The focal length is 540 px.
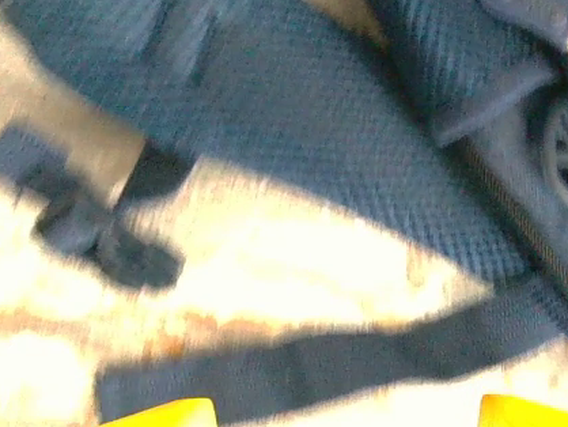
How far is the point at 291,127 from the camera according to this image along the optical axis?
15.4 centimetres

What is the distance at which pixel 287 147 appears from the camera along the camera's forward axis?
0.502 ft

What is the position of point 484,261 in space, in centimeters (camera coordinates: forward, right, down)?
(17.5, 6.8, 1.6)

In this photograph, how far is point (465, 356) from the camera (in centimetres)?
17.3

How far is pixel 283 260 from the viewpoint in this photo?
0.173 metres

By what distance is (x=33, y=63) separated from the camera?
163 mm

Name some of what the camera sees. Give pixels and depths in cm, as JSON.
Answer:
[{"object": "padded navy shoulder strap", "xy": [264, 104], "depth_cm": 15.2}]

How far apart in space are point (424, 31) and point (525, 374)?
5.07 inches

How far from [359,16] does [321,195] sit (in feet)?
0.222

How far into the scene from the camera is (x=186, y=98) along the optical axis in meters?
0.150

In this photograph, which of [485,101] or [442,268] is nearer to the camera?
[485,101]

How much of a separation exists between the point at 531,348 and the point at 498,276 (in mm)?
27

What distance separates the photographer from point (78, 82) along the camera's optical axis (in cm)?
15.0

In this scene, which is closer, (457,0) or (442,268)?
(457,0)

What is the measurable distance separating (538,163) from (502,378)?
0.278ft

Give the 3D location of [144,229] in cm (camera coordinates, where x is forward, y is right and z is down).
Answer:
(16.6, -4.2, 0.5)

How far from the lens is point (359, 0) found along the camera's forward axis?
183mm
